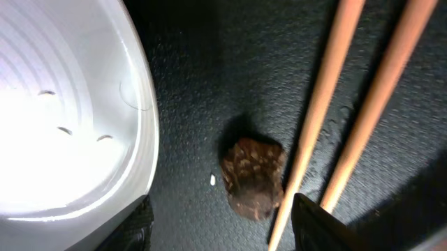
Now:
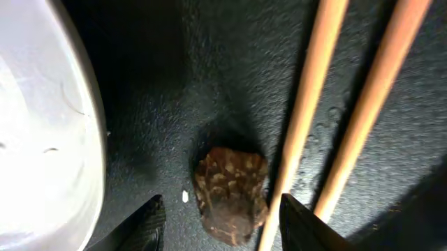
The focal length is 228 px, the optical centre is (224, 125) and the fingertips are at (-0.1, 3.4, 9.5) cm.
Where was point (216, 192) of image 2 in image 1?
[243, 174]
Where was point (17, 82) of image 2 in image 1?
[86, 83]
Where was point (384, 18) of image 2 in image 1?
[389, 32]
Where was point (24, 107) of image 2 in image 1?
[89, 103]
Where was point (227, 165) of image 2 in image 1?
[252, 153]
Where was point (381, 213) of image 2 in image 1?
[383, 201]
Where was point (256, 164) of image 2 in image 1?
[276, 153]
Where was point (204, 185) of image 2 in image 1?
[232, 169]
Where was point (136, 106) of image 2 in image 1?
[177, 102]
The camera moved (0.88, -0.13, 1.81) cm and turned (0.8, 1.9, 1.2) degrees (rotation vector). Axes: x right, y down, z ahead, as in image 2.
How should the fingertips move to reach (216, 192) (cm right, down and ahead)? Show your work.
Same point in image 1: (243, 174)
Lens distortion: small
With the camera's turn undone = (243, 174) rotated by (-0.8, -1.9, -1.2) degrees = (237, 177)
Parallax in x = 237 - 216 = 21 px
Pixels from centre = 237 - 224 = 13 px
Depth = (focal length * move right - pixels from centre * move ahead) / parallax = (228 * 0.88 - 13 * 1.81) / 21 = (200.64 - 23.53) / 21 = 177.11 / 21 = 8.4 cm
Right of the camera = (x - centre x) * depth / focal length = (216 - 224) * 8.4 / 228 = -0.3 cm
Down from the camera = (y - centre y) * depth / focal length = (192 - 125) * 8.4 / 228 = 2.5 cm
From the fingertips = (right, down, depth) - fingertips = (-0.3, 2.5, 8.4) - (-0.1, 3.4, 9.5) = (-0.2, -0.9, -1.1) cm
Between the fingers? maybe
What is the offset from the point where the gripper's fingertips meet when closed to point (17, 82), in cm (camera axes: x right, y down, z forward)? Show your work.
Same point in image 1: (86, 83)
Lens distortion: small
With the camera's turn undone = (86, 83) rotated by (-0.8, -1.9, -1.2) degrees = (75, 88)
Parallax in x = 75 - 17 = 58 px
Pixels from centre = 75 - 224 = -149 px
Depth = (focal length * move right - pixels from centre * move ahead) / parallax = (228 * 0.88 - (-149) * 1.81) / 58 = (200.64 - (-269.69)) / 58 = 470.33 / 58 = 8.1 cm
Right of the camera = (x - centre x) * depth / focal length = (17 - 224) * 8.1 / 228 = -7.4 cm
Down from the camera = (y - centre y) * depth / focal length = (82 - 125) * 8.1 / 228 = -1.5 cm
From the fingertips = (right, down, depth) - fingertips = (-7.4, -1.5, 8.1) - (-0.1, 3.4, 9.5) = (-7.3, -4.9, -1.4) cm
Between the fingers? no
